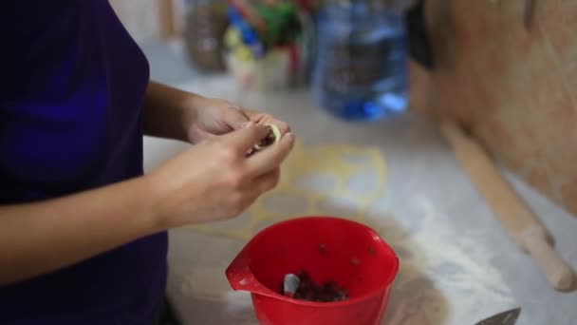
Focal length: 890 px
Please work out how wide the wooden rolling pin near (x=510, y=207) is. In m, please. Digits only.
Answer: 0.046
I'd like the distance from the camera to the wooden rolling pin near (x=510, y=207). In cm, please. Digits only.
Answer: 142.4
